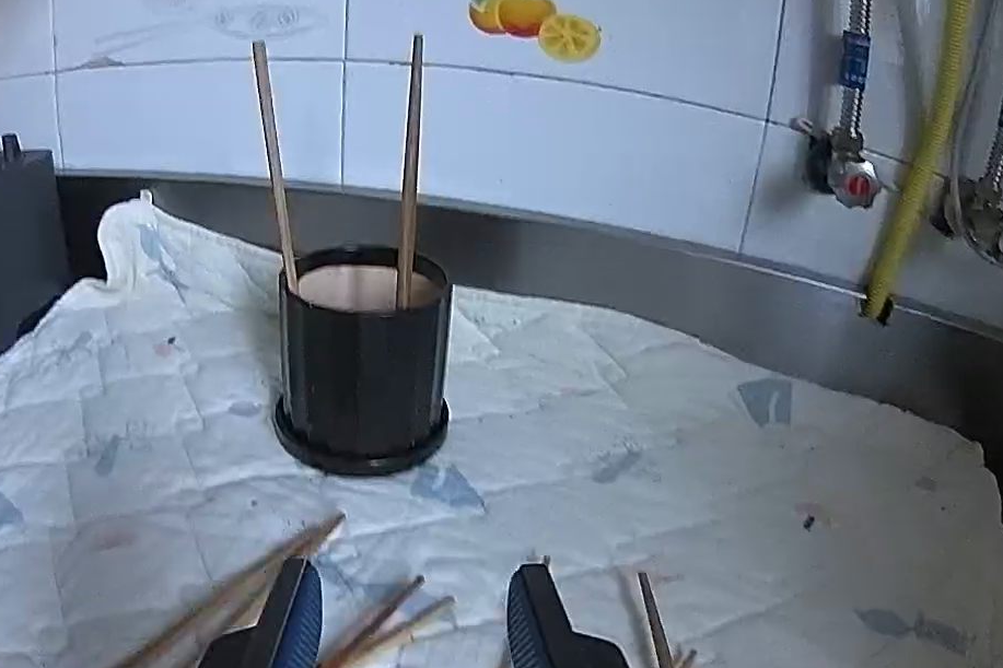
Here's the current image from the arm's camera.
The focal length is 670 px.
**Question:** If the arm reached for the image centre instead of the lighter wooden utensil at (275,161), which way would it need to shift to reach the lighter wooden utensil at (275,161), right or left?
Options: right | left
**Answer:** left

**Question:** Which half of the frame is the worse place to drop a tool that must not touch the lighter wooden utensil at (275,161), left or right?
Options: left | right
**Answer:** left

